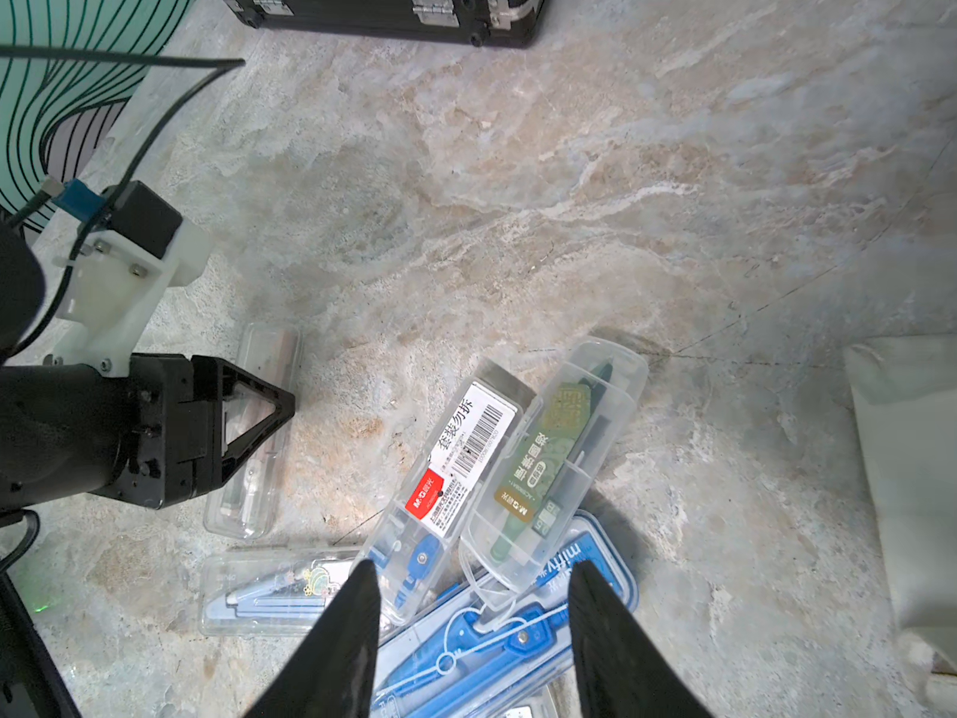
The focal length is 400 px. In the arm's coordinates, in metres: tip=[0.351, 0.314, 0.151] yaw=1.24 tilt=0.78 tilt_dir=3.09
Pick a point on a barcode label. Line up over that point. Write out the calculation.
Barcode label: pixel (470, 440)
Where the gripper would land: (526, 528)
Gap right in the picture ~ -0.031 m
Gap up in the picture ~ 0.041 m
Picture right, in the arm's axes = (cos(yaw), sin(yaw)) = (cos(1.24), sin(1.24)) = (0.325, 0.946)
Picture up, in the arm's axes = (-sin(yaw), cos(yaw)) = (-0.946, 0.325)
Move = gap right * picture right + gap up * picture up = -0.031 * (0.325, 0.946) + 0.041 * (-0.946, 0.325) = (-0.049, -0.016) m
Goal = tip + move = (0.351, 0.314) + (-0.049, -0.016) = (0.302, 0.298) m
Distance to move = sqrt((-0.049)**2 + (-0.016)**2) = 0.052 m
Lined up to begin with (within 0.02 m)? 0.052 >= 0.02, so no
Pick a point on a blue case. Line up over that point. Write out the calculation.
Blue case: pixel (454, 666)
Where the gripper would land: (526, 528)
Gap right in the picture ~ -0.039 m
Gap up in the picture ~ -0.064 m
Picture right, in the arm's axes = (cos(yaw), sin(yaw)) = (cos(1.24), sin(1.24)) = (0.325, 0.946)
Picture up, in the arm's axes = (-sin(yaw), cos(yaw)) = (-0.946, 0.325)
Move = gap right * picture right + gap up * picture up = -0.039 * (0.325, 0.946) + (-0.064) * (-0.946, 0.325) = (0.048, -0.058) m
Goal = tip + move = (0.351, 0.314) + (0.048, -0.058) = (0.399, 0.256) m
Distance to move = sqrt(0.048**2 + (-0.058)**2) = 0.075 m
Lined up to begin with (within 0.02 m)? 0.075 >= 0.02, so no
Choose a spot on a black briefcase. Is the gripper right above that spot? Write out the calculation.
Black briefcase: pixel (482, 31)
Where the gripper would land: (526, 528)
Gap right in the picture ~ -0.021 m
Gap up in the picture ~ 0.308 m
Picture right, in the arm's axes = (cos(yaw), sin(yaw)) = (cos(1.24), sin(1.24)) = (0.325, 0.946)
Picture up, in the arm's axes = (-sin(yaw), cos(yaw)) = (-0.946, 0.325)
Move = gap right * picture right + gap up * picture up = -0.021 * (0.325, 0.946) + 0.308 * (-0.946, 0.325) = (-0.298, 0.080) m
Goal = tip + move = (0.351, 0.314) + (-0.298, 0.080) = (0.053, 0.394) m
Distance to move = sqrt((-0.298)**2 + 0.080**2) = 0.309 m
Lined up (within 0.02 m)? 0.309 >= 0.02, so no
